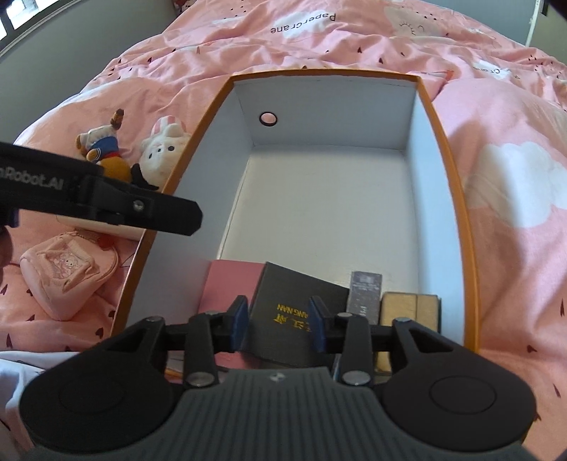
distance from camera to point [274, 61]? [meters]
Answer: 0.415 meters.
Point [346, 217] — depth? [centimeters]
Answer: 27.8 centimeters.
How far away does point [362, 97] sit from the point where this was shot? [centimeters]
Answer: 25.6 centimeters.
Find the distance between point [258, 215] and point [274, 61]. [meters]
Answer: 0.327 meters.
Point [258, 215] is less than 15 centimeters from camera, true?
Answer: No.
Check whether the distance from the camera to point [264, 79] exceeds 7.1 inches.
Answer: Yes.
